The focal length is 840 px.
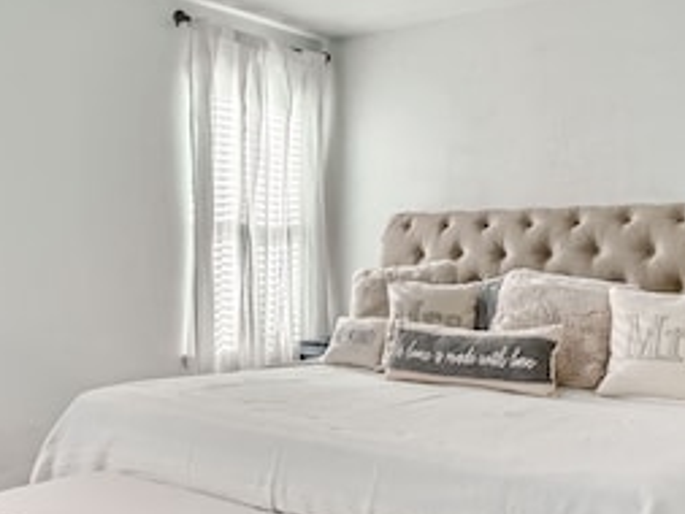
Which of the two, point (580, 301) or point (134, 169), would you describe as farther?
point (134, 169)

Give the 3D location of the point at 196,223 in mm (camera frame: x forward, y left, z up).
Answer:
(4259, 753, 169)

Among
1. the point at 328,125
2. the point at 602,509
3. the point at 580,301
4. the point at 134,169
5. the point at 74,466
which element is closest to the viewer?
the point at 602,509

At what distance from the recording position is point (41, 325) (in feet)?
11.9

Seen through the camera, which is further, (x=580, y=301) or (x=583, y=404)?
(x=580, y=301)

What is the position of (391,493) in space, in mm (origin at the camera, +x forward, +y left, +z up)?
(2077, -116, -587)

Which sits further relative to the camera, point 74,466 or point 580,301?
point 580,301

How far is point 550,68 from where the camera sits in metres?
4.34

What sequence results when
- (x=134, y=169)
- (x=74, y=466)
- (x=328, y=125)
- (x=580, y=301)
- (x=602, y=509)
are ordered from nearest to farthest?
(x=602, y=509), (x=74, y=466), (x=580, y=301), (x=134, y=169), (x=328, y=125)

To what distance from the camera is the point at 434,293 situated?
375 cm

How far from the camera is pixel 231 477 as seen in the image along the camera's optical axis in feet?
7.69

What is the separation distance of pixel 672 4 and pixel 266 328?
8.35 feet

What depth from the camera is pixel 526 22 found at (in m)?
4.41

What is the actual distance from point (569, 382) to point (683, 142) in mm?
1391

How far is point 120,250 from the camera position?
3959 mm

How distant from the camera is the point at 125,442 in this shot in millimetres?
2610

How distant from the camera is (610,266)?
3906 millimetres

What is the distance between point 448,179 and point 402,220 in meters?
0.33

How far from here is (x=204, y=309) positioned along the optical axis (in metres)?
4.27

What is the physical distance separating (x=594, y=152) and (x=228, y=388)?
225cm

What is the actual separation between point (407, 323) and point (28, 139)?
1.81 meters

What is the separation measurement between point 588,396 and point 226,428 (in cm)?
139

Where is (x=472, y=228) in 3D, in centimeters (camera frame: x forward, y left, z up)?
(439, -66, 14)
